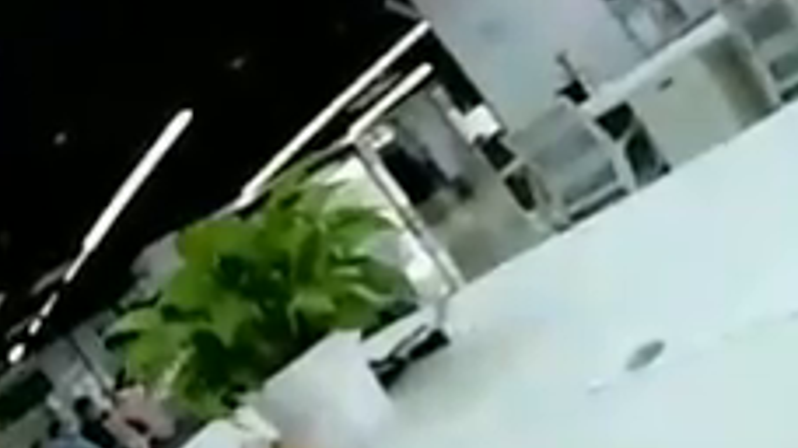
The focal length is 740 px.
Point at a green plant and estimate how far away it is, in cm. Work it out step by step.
Position in the image: (281, 274)
Edge pixels: (131, 363), (384, 219)
Apparent size = √((384 - 131)² + (363 - 219)²) = 291 px
True size ≈ 36.2 cm
Depth = focal length × true size / apparent size = 740 × 36.2 / 291 = 92.1 cm
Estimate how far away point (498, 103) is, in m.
5.247
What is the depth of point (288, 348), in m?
0.861
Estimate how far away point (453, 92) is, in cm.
531.3
